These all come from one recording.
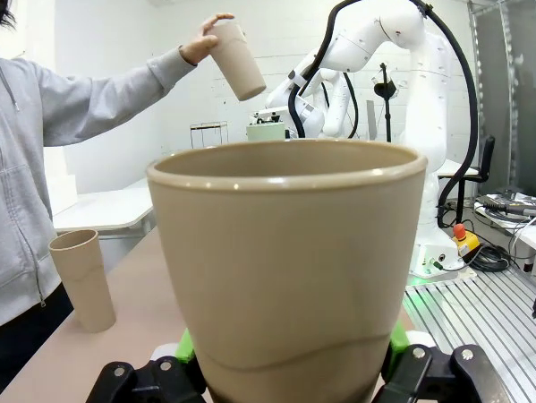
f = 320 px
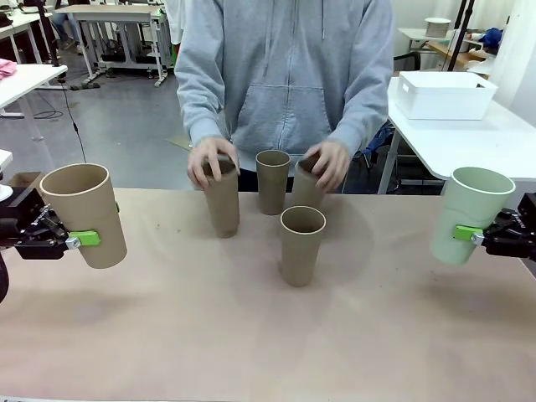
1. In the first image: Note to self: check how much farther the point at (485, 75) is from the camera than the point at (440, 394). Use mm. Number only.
3186
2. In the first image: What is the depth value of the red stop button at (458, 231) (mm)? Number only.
879
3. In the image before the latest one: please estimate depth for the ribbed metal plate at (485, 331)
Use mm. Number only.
559
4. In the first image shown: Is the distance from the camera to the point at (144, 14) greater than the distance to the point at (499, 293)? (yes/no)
yes
